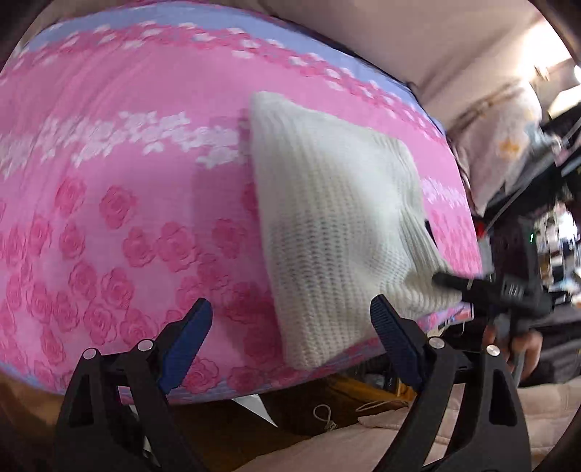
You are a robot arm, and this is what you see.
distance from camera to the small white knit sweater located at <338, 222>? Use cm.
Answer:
Maybe 16.6 cm.
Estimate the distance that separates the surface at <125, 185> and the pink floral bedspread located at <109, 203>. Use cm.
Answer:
roughly 2.1 cm
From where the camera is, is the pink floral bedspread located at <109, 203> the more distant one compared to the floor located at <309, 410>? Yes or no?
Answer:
No.
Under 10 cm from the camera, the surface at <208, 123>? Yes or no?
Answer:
No.
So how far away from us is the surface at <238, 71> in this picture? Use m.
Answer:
It's roughly 0.254 m from the lens.
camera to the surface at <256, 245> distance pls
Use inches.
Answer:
It's about 7.7 in away.
